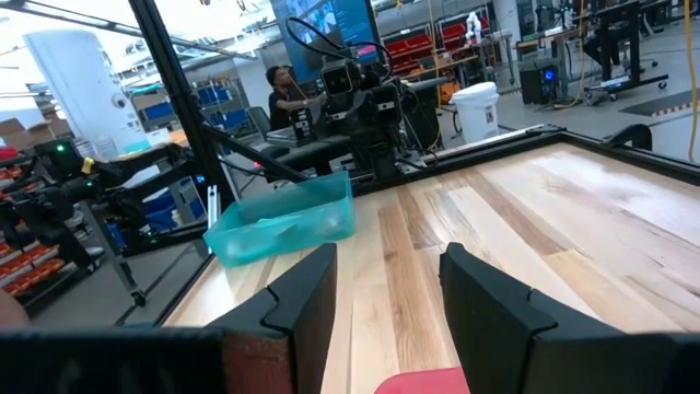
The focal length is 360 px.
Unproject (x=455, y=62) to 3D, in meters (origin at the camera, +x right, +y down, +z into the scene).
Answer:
(1.383, -1.768, 4.619)

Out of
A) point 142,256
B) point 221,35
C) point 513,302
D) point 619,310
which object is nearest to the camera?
point 513,302

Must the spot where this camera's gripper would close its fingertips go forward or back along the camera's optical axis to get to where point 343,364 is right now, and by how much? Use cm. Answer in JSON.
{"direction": "forward", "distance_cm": 21.7}

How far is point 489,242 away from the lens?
1.485ft

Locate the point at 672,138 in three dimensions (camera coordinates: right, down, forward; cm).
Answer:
(253.8, -47.0, 276.4)

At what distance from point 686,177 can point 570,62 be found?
5126 mm

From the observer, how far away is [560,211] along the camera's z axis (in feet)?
1.562

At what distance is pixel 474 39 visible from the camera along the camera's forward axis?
15.142 feet

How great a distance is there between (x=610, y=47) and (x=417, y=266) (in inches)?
207.71

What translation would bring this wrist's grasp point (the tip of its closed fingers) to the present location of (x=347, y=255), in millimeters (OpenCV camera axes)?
(-14, 66, 416)

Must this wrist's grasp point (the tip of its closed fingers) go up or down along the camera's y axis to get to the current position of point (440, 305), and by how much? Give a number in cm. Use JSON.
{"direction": "down", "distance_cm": 9.3}

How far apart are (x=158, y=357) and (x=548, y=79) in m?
5.402

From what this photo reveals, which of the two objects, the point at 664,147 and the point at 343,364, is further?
the point at 664,147

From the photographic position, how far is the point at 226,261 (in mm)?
606

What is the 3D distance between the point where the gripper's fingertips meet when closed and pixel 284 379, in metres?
0.055

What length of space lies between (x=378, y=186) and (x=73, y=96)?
3.420 meters

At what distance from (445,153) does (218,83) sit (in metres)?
4.346

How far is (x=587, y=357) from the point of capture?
0.048 meters

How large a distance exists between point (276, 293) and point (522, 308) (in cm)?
4.8

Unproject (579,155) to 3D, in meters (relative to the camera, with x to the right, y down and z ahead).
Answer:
(0.418, -0.077, 0.641)

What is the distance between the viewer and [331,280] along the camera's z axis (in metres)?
0.094

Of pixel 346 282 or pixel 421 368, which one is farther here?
pixel 346 282

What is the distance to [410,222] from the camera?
57.2cm

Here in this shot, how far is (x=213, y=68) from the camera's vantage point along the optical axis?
4480mm

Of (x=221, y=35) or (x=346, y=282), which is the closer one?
(x=346, y=282)

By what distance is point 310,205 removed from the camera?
761 mm

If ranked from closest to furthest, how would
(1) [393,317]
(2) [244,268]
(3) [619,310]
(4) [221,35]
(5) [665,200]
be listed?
(3) [619,310], (1) [393,317], (5) [665,200], (2) [244,268], (4) [221,35]
